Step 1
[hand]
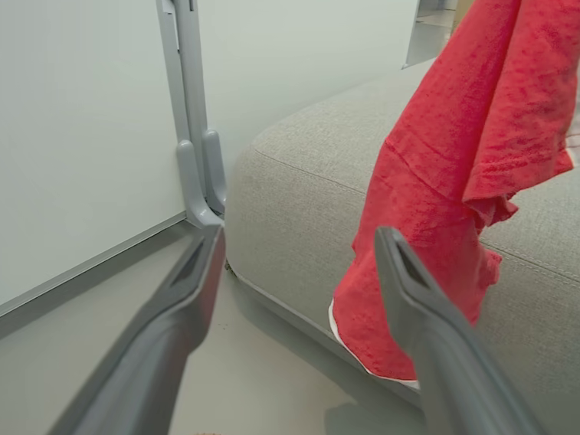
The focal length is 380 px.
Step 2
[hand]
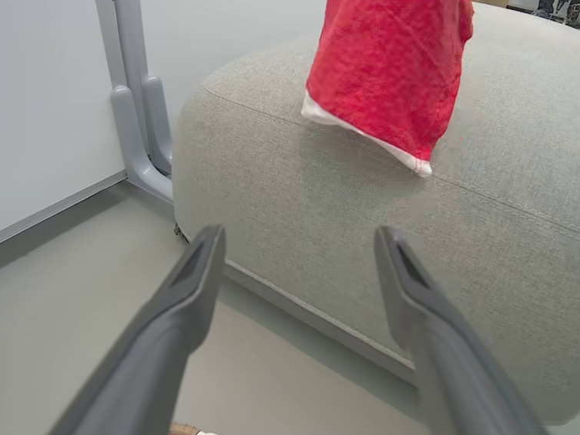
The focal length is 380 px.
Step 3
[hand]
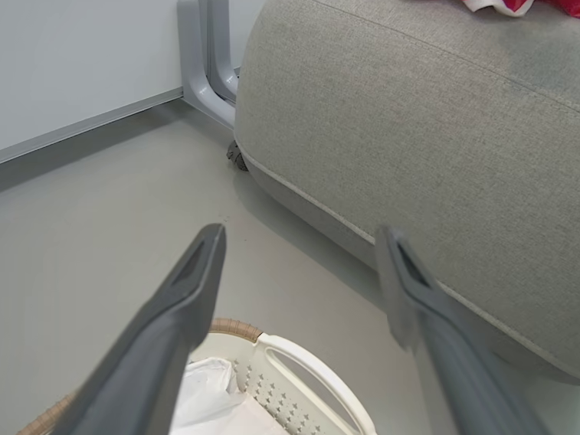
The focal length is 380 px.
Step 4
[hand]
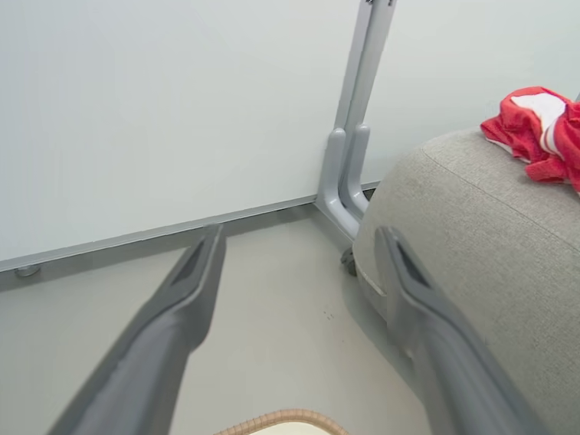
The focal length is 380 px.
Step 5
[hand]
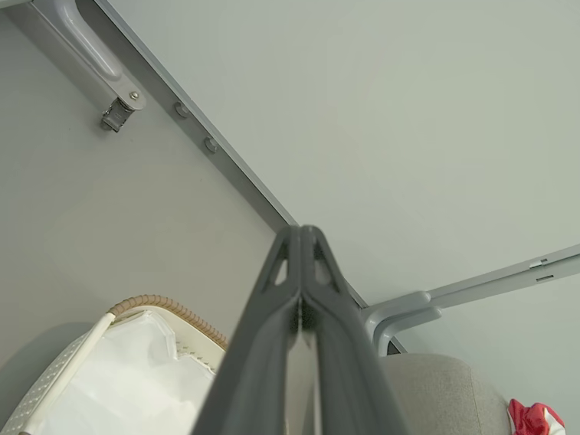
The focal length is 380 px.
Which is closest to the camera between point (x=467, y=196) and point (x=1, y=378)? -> Point (x=1, y=378)
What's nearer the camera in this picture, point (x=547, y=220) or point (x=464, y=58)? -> Point (x=464, y=58)
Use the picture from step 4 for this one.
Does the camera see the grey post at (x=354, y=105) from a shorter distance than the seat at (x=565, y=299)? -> No
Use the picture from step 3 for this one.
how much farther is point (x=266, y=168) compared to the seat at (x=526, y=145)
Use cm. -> 19.8 cm
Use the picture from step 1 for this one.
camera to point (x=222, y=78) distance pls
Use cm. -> 76.0 cm
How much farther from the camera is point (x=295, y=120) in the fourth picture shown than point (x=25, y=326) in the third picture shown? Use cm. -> 26.3 cm
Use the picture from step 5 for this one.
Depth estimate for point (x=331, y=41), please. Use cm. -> 59.5 cm
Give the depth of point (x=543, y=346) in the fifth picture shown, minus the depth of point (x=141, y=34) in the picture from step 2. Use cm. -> 30.7 cm
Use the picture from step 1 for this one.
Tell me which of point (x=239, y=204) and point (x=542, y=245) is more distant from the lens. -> Point (x=239, y=204)
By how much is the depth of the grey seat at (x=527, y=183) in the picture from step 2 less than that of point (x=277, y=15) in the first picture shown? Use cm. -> 48.6 cm
